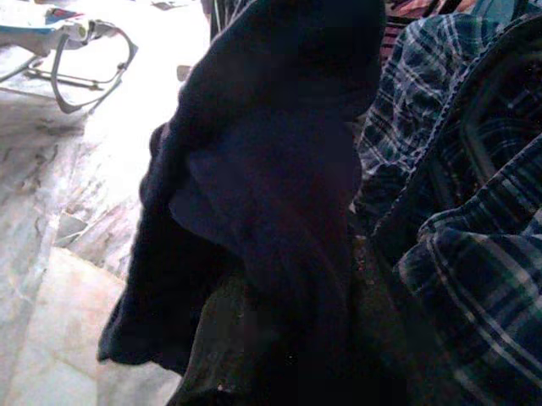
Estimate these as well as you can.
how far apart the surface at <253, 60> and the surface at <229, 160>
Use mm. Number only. 21
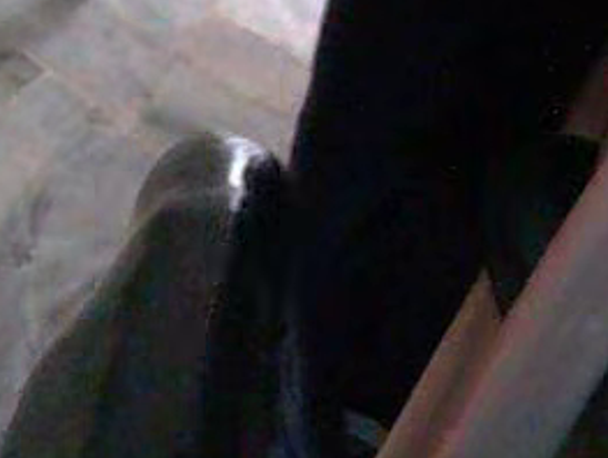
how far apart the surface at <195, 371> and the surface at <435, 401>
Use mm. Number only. 26
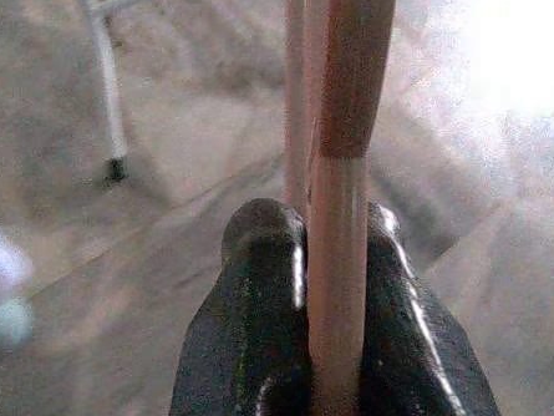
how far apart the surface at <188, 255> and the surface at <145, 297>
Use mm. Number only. 86
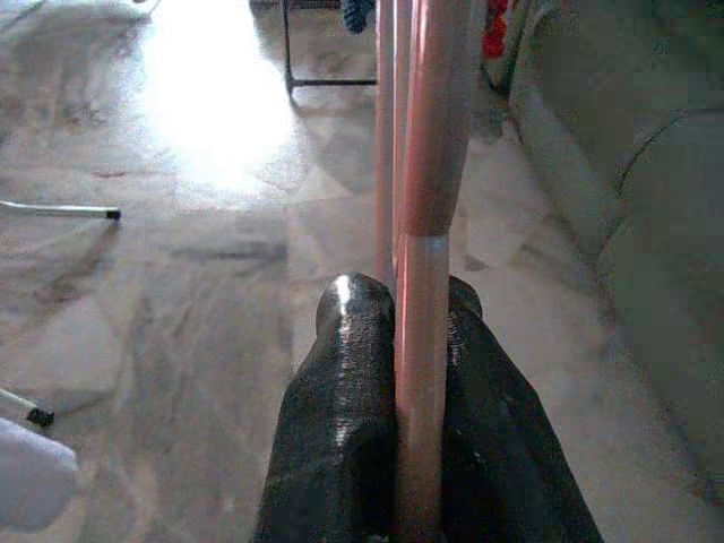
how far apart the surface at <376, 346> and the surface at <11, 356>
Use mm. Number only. 1024
